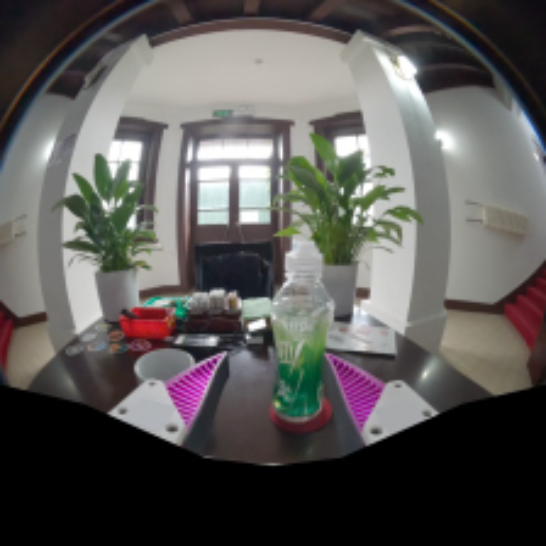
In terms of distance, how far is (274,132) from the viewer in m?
3.211

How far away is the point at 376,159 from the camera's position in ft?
3.940

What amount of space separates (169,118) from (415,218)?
402.4 centimetres

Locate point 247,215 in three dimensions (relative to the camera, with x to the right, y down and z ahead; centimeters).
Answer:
(-46.7, -97.1, 358.4)

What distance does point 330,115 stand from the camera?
9.129 ft

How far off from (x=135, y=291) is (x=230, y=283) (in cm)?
51.0

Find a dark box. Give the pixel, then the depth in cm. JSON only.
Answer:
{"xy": [210, 308], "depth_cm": 55.4}

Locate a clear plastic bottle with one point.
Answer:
(301, 342)

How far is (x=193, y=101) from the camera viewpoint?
96.70 inches

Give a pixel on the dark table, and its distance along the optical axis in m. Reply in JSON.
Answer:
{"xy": [244, 415], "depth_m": 0.246}

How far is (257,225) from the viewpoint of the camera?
11.922ft

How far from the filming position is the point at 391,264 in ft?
3.895

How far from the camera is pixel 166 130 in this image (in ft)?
8.915

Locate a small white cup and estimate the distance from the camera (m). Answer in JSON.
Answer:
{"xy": [164, 364], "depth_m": 0.251}

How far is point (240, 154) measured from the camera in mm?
3324

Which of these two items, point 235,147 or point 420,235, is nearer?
point 420,235

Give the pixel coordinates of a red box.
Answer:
(147, 320)

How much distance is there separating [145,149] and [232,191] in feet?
6.117

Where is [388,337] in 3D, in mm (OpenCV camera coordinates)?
(273, 157, 439)

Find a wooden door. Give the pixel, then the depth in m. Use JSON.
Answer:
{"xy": [235, 208], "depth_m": 3.518}

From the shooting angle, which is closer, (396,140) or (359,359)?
(359,359)

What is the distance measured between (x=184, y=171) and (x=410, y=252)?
333.7 centimetres

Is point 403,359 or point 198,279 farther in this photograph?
point 198,279
